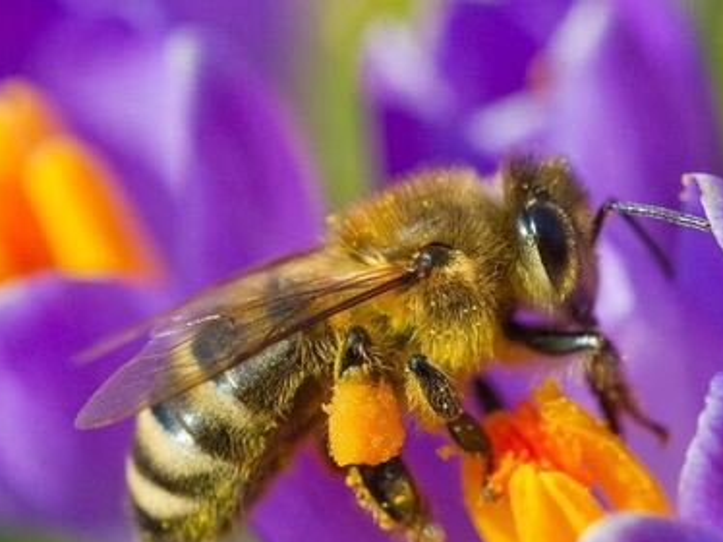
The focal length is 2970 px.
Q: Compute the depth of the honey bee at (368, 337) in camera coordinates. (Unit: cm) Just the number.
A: 6.9
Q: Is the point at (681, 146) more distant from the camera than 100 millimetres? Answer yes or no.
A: no
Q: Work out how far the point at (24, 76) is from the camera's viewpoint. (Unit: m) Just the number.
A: 0.086
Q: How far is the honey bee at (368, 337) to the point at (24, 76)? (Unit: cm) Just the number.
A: 2.2
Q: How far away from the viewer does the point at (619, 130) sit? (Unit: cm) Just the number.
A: 7.4
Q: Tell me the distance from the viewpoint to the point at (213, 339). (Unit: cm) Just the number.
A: 6.8
